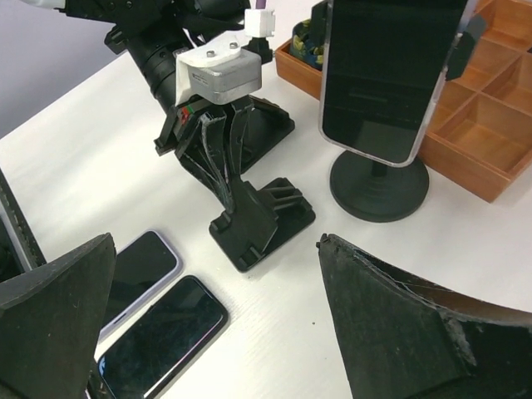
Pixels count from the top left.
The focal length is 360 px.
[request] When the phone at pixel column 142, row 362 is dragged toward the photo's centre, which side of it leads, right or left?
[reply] Right.
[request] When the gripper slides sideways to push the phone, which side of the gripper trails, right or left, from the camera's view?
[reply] Right.
